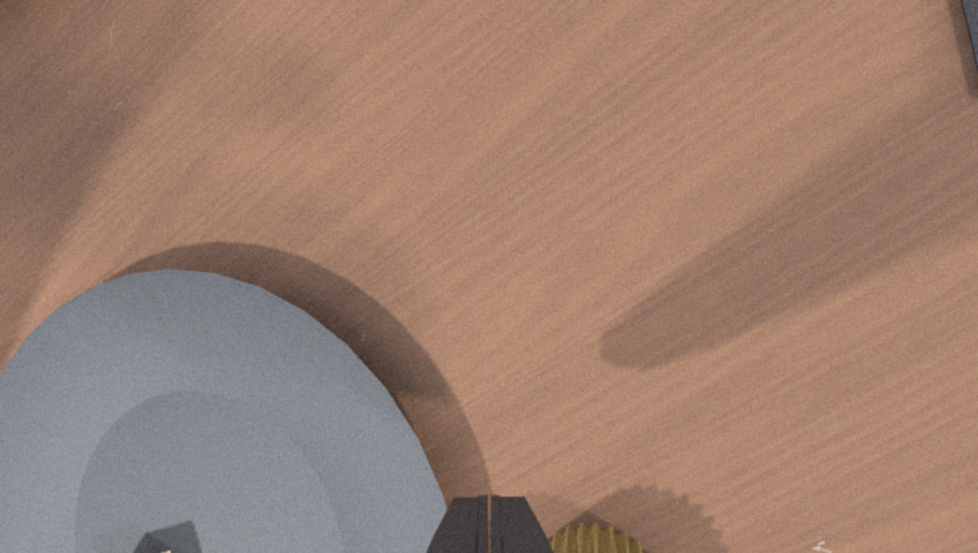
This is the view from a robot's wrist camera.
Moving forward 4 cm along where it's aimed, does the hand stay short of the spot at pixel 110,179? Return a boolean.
True
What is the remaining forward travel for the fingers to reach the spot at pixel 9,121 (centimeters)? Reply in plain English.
The gripper's remaining advance to be level with the spot at pixel 9,121 is 11 cm.
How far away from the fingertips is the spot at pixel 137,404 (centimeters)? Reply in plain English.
The distance separating the spot at pixel 137,404 from the fingertips is 16 cm.
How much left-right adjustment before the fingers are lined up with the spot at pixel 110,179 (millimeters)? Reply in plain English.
In the left-right direction, the spot at pixel 110,179 is displaced from the claw by 160 mm to the left.
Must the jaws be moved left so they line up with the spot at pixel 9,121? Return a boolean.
True
